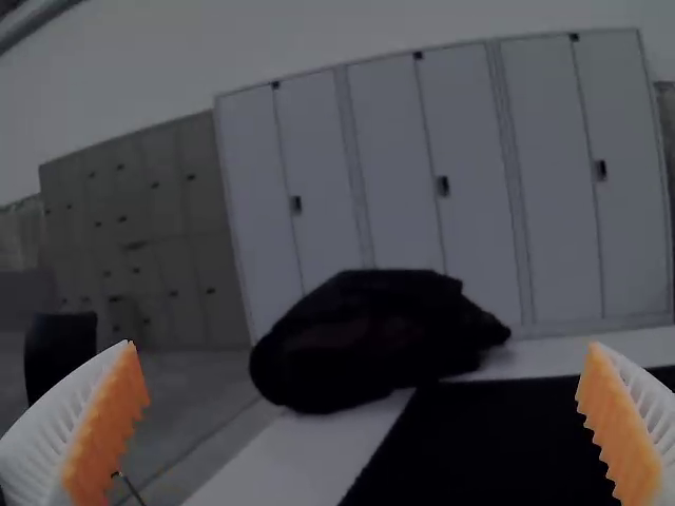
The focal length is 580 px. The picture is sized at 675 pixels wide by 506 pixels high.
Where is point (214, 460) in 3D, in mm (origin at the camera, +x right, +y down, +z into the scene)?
(-715, 917, 2487)

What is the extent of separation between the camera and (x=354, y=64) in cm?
355.2

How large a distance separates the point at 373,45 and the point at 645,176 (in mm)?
1982

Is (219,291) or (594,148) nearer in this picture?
(594,148)

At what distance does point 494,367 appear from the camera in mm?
1007

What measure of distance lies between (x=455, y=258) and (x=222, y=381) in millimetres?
1717

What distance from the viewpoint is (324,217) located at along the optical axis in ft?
12.562

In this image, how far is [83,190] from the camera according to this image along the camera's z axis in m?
4.479

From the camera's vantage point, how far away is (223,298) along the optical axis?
4.238m

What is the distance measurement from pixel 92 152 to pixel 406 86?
9.059 ft

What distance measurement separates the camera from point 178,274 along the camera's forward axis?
431.3 cm

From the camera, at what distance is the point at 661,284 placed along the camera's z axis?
322.2cm

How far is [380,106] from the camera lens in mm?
3558

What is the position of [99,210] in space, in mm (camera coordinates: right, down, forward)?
(-2284, -452, 4452)

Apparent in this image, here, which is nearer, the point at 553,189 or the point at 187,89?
the point at 553,189

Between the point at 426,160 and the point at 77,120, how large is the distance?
3.227m

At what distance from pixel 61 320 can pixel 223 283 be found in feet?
9.046

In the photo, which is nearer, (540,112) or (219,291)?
(540,112)

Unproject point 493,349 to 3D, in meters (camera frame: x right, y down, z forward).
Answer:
(0.244, 0.168, 1.105)

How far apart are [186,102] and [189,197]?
2.490ft

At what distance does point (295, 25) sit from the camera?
12.497 ft
